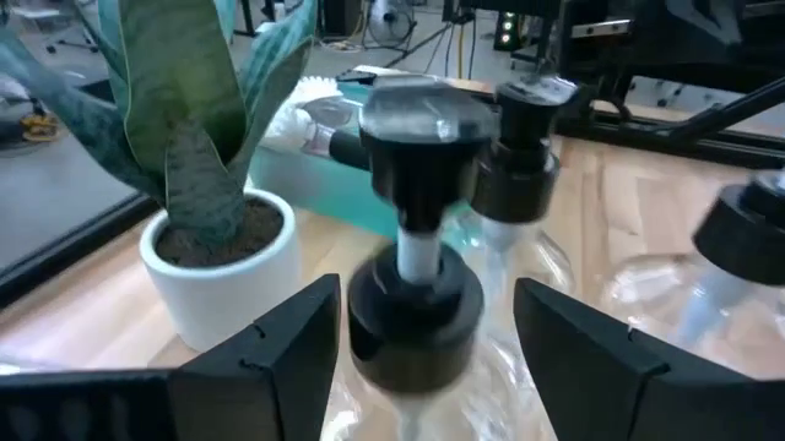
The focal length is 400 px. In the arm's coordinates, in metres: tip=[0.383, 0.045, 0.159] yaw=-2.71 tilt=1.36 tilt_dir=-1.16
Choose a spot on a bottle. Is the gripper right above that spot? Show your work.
Bottle: at (416, 295)
Going straight down, the gripper lands at: (432, 293)
Gap right in the image: about -0.005 m
Gap up in the image: about -0.012 m
Image right, in the arm's axes = (cos(yaw), sin(yaw)) = (cos(-2.71), sin(-2.71)) = (-0.908, -0.418)
Image up, in the arm's axes = (-sin(yaw), cos(yaw)) = (0.418, -0.908)
Move = gap right * image right + gap up * image up = -0.005 * (-0.908, -0.418) + (-0.012) * (0.418, -0.908) = (0.000, 0.013) m
Target = tip + move = (0.383, 0.045) + (0.000, 0.013) = (0.383, 0.058) m
Distance to move = sqrt(0.000^2 + 0.013^2) = 0.013 m
Lined up (within 0.02 m)? 0.013 < 0.02, so yes
